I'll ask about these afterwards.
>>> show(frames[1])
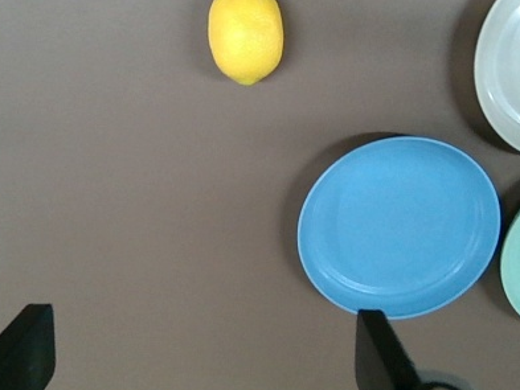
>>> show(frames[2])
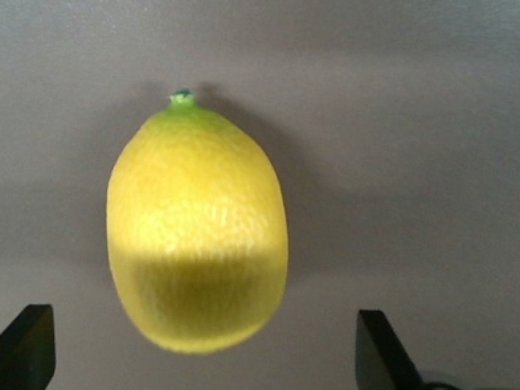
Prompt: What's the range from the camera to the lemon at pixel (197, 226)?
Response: 15.7 cm.

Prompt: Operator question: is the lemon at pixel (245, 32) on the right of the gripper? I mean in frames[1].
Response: Yes.

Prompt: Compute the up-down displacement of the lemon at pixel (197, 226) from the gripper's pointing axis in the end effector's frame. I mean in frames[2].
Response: Up by 3.6 cm.

